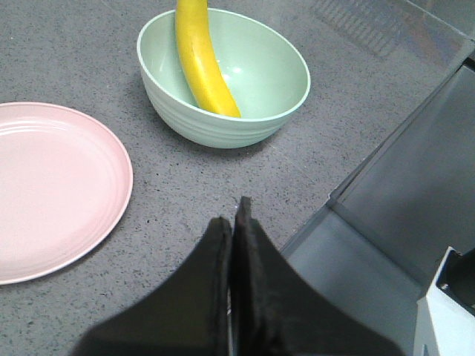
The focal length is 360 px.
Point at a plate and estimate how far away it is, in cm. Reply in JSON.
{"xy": [67, 167], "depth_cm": 38.1}
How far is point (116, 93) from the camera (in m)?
0.47
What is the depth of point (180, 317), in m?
0.06
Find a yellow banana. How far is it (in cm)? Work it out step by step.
Pixel: (202, 70)
Edges: (181, 66), (214, 56)
Size in pixels = √((214 - 181)² + (66 - 56)²) = 34 px
Real size ≈ 4.2 cm
Depth = focal length × real size / size in pixels = 360 × 4.2 / 34 = 44.5 cm
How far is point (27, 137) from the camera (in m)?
0.39
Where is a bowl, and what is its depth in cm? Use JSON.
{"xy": [266, 74], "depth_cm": 48.5}
